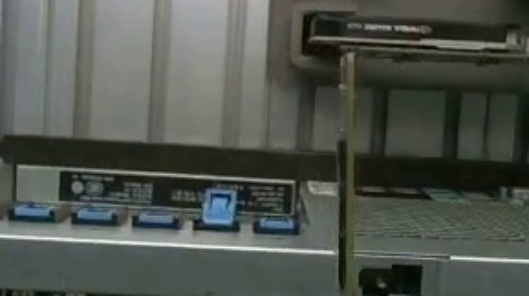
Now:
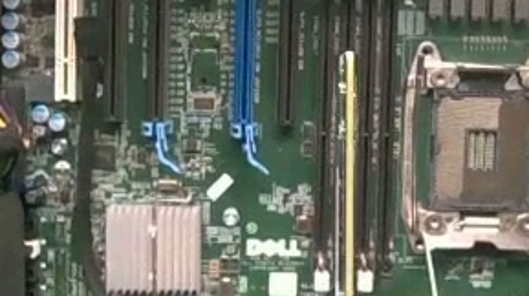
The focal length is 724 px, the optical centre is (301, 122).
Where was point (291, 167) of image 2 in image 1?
out of view
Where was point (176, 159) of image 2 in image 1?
out of view
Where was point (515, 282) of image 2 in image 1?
out of view
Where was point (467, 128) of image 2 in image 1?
out of view
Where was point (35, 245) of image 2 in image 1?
out of view
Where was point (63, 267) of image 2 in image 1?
out of view
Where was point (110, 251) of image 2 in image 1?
out of view
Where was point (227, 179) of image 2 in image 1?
out of view
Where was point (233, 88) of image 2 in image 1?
out of view
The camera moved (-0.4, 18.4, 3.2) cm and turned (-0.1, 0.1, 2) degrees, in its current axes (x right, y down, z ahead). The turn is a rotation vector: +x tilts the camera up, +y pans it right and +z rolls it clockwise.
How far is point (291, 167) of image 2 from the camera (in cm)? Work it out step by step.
Same point in image 1: out of view, so can't triangulate
Depth ≈ 35.1 cm
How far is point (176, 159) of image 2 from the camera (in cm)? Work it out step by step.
Same point in image 1: out of view, so can't triangulate
Depth ≈ 34.9 cm
